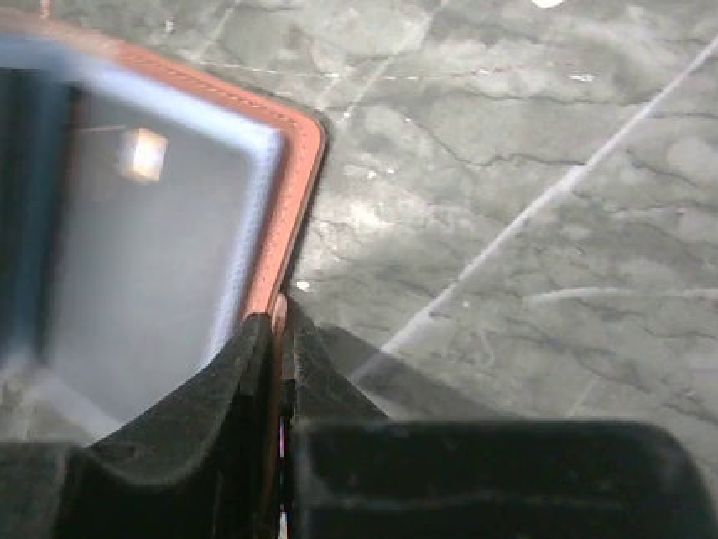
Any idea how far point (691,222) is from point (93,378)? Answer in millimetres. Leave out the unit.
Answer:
154
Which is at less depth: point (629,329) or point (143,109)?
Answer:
point (629,329)
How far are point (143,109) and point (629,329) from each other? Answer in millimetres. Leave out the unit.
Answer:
114
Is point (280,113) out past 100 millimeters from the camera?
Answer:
Yes.
